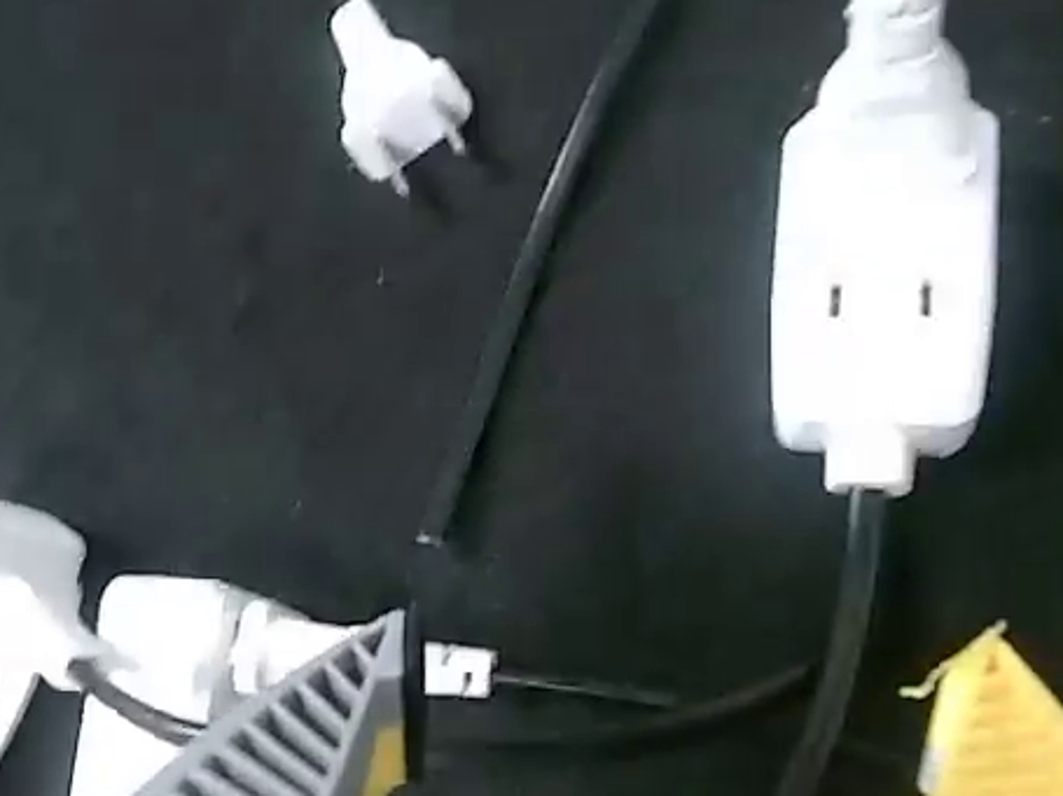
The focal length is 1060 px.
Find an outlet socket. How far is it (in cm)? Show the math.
Pixel: (884, 276)
Edge pixels: (880, 429), (887, 144)
Apparent size = √((887 − 880)² + (429 − 144)²) = 285 px
Real size ≈ 4.0 cm
Distance from the camera = focal length × real size ÷ apparent size = 1060 × 4.0 ÷ 285 = 14.9 cm
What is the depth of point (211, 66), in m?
0.23
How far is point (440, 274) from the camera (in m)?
0.20
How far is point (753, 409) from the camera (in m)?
0.18
